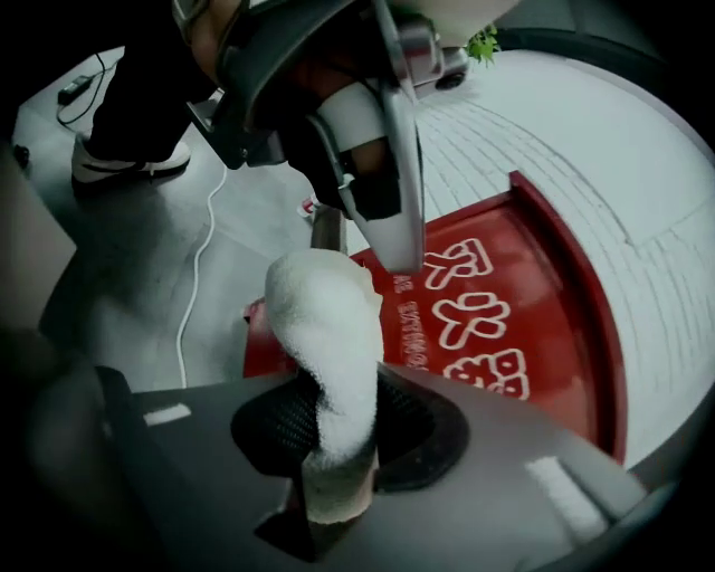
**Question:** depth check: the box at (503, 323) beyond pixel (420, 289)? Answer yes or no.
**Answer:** no

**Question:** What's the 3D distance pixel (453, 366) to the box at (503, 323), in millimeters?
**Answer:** about 60 mm

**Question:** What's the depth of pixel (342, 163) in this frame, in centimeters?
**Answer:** about 6.1 cm

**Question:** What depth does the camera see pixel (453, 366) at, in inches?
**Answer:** about 5.1 in

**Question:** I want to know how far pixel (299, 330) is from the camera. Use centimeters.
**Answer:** about 6.5 cm

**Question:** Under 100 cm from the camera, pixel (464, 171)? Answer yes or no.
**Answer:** yes

